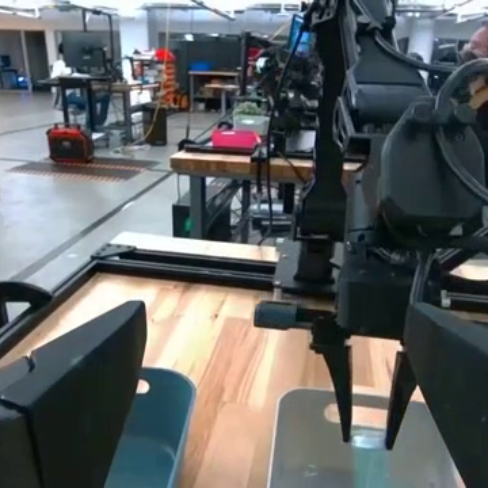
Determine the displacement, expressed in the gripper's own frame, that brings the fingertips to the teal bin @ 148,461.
The gripper should go 9.9 centimetres to the left, 26.1 centimetres down and 20.8 centimetres forward.
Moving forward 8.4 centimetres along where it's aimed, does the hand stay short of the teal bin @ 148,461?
Yep.
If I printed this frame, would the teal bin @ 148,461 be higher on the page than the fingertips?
Nope.
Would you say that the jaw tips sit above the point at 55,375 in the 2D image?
Yep.
